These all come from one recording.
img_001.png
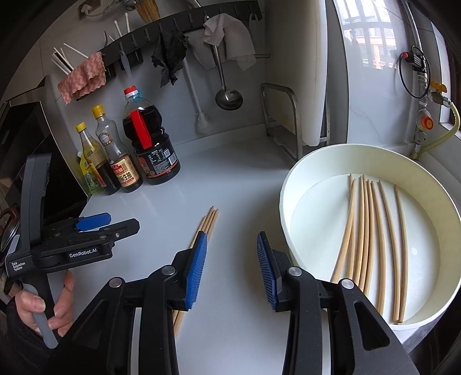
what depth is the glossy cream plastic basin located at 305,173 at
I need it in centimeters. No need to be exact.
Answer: Approximately 25 cm
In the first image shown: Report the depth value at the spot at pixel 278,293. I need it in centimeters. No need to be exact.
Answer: Approximately 7 cm
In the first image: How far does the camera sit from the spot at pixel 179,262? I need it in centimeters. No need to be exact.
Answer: Approximately 9 cm
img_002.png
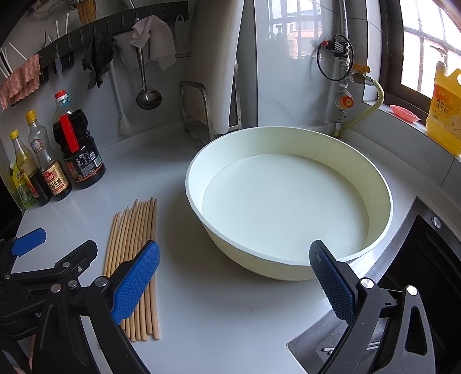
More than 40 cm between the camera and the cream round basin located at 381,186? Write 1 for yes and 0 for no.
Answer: 0
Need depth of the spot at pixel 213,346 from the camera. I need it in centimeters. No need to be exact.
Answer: Approximately 14 cm
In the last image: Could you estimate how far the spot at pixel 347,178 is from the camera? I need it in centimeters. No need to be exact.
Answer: Approximately 30 cm
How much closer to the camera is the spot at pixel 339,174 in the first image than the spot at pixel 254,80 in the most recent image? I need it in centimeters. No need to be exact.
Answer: 5 cm
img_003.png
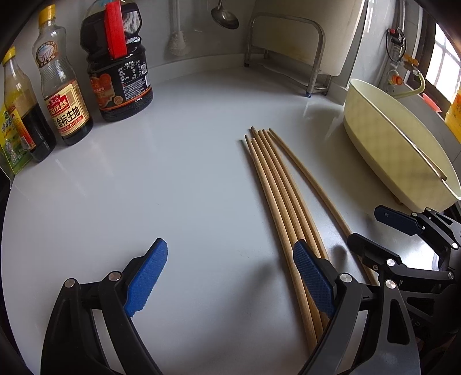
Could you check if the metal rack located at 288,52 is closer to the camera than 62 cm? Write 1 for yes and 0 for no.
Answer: 1
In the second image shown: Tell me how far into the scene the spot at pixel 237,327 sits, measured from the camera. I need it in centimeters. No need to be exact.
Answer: Approximately 16 cm
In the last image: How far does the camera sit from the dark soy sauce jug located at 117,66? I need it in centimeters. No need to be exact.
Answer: Approximately 16 cm
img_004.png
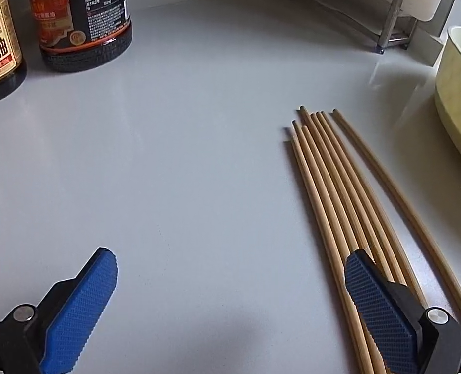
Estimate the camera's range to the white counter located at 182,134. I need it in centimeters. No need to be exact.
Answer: Approximately 21 cm
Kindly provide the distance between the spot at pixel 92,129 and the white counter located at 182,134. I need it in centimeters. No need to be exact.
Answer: Approximately 7 cm
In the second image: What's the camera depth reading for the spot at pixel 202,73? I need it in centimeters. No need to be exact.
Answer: Approximately 35 cm
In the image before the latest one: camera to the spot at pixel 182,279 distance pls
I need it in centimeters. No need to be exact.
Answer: Approximately 11 cm
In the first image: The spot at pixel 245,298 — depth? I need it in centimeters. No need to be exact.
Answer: Approximately 19 cm
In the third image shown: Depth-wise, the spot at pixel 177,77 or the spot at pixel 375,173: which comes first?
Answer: The spot at pixel 375,173
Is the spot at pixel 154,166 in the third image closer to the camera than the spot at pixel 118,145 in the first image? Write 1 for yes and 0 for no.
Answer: 1
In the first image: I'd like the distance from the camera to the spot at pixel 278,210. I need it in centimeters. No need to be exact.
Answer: Approximately 29 cm
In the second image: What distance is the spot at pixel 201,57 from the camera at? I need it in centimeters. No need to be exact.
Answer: Approximately 35 cm
